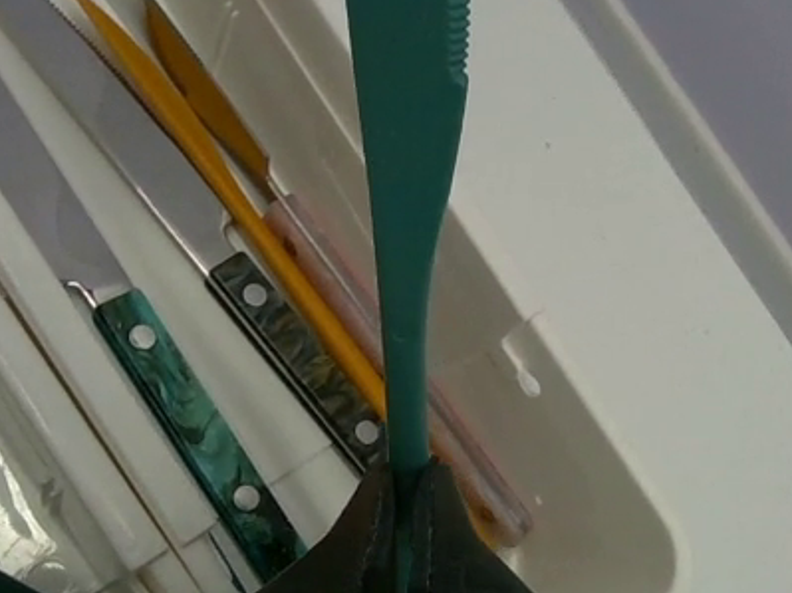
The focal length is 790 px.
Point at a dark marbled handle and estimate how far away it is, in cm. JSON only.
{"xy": [300, 365], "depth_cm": 20.7}
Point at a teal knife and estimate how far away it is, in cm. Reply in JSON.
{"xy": [401, 137], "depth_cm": 9.3}
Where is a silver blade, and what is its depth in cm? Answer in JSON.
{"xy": [10, 18], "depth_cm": 20.1}
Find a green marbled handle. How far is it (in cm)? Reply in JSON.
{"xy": [189, 419], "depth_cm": 18.7}
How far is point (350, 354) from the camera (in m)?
0.211
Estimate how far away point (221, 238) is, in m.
0.209
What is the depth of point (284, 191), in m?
0.220
